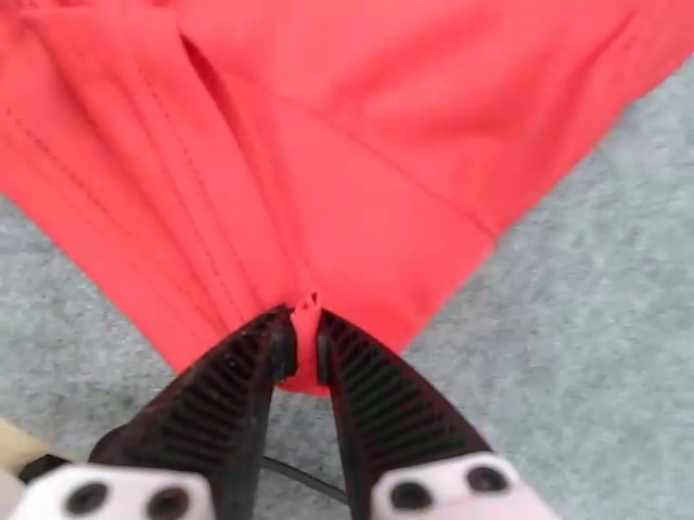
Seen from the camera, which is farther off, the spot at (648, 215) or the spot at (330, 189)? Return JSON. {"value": "spot at (648, 215)"}
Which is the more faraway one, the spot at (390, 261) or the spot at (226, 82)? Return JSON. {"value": "spot at (390, 261)"}
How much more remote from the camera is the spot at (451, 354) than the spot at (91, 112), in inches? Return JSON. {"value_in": 3}
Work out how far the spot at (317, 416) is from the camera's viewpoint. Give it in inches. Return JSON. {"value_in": 7}
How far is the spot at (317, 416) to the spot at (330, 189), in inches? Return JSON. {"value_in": 3}
